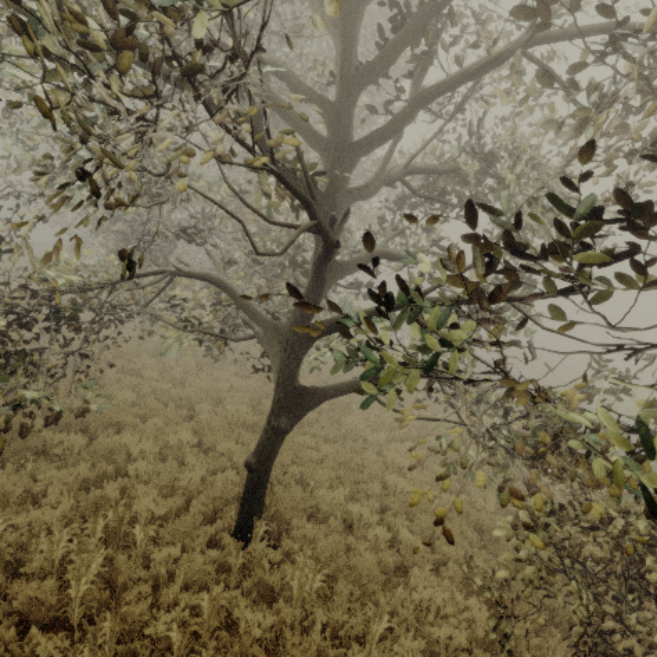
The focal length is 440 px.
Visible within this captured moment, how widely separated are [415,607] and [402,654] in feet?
3.52

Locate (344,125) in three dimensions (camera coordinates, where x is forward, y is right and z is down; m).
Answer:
(6.40, 0.21, -2.83)

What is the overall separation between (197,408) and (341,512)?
5182mm

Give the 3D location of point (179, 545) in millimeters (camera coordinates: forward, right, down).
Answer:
(6286, -2194, 3197)

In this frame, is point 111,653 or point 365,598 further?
point 365,598

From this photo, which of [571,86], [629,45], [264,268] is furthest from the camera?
[264,268]

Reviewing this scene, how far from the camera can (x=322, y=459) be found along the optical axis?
1064 cm

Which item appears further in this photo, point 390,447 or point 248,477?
point 390,447

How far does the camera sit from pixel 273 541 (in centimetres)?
715

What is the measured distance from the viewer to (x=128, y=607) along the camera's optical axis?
195 inches

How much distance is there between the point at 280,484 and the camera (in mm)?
9099

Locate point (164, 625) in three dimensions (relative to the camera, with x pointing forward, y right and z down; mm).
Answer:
(4749, -1845, 3342)

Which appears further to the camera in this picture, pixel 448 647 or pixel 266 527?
pixel 266 527

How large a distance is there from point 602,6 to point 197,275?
5754 mm

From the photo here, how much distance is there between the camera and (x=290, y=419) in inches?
268

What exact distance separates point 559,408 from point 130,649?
5.24 metres

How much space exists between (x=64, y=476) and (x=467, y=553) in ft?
24.1

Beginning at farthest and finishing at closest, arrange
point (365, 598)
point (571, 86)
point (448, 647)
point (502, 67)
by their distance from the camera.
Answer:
point (502, 67)
point (365, 598)
point (448, 647)
point (571, 86)

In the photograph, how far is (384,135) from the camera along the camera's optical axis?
20.7 feet

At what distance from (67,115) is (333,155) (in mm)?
4905

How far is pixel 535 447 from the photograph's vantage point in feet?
21.8

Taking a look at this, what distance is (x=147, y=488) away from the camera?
7359mm

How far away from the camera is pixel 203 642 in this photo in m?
5.13
